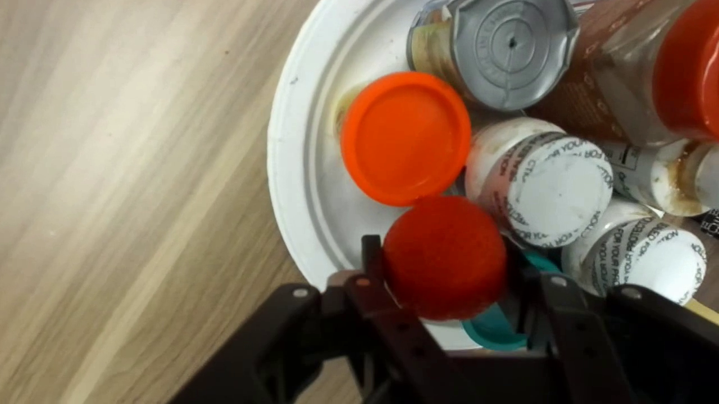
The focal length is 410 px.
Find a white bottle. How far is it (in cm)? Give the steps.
Pixel: (537, 177)
Edge pixels: (471, 150), (601, 213)
Size in pixels = √((601 - 471)² + (213 - 150)²) = 144 px
Physical size ≈ 5.0 cm
Distance = focal length × physical size / size in pixels = 410 × 5.0 / 144 = 14.2 cm
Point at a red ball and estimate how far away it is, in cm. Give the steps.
Pixel: (445, 251)
Edge pixels: (383, 258), (506, 258)
Size in pixels = 506 - 383 = 123 px
Physical size ≈ 4.2 cm
Distance = focal length × physical size / size in pixels = 410 × 4.2 / 123 = 14.0 cm
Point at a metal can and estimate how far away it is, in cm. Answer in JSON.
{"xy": [492, 45], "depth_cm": 14.1}
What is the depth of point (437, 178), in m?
0.163
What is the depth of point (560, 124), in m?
0.184
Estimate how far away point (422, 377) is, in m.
0.078
